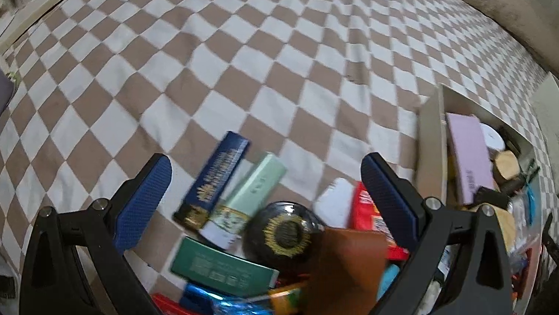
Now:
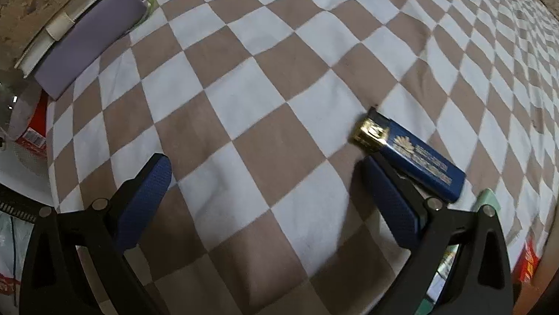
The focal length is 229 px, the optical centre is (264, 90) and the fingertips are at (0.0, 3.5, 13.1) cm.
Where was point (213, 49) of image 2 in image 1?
[51, 105]
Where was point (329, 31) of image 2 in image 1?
[115, 70]
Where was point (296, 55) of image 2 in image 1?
[94, 95]
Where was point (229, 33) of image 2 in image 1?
[59, 91]
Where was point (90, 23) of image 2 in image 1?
out of view
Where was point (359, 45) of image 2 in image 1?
[135, 74]
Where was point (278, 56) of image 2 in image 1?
[84, 99]
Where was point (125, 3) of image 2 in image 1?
[0, 87]
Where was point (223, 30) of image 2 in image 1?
[55, 90]
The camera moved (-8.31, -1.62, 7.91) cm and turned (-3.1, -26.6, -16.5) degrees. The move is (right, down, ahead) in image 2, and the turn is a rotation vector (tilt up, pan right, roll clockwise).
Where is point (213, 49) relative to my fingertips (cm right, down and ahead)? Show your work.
In image 1: (51, 105)
Lens distortion: too large to triangulate
Depth by eye ≈ 15.6 cm
Right of the camera = (x − centre x) × depth ÷ focal length = (213 − 264) × 15.6 ÷ 229 = -3.5 cm
Down from the camera = (y − centre y) × depth ÷ focal length = (49 − 90) × 15.6 ÷ 229 = -2.8 cm
Offset = (right, down, depth) − fingertips = (-3.5, -2.8, 15.6) − (0.0, 3.5, 13.1) = (-3.5, -6.3, 2.5) cm
Between the fingers? no
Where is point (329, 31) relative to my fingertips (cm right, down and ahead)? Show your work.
In image 1: (115, 70)
Lens distortion: too large to triangulate
Depth by eye ≈ 16.0 cm
Right of the camera ≈ 4.8 cm
Down from the camera ≈ -4.3 cm
Offset = (right, down, depth) − fingertips = (4.8, -4.3, 16.0) − (0.0, 3.5, 13.1) = (4.8, -7.8, 2.9) cm
Between the fingers? no
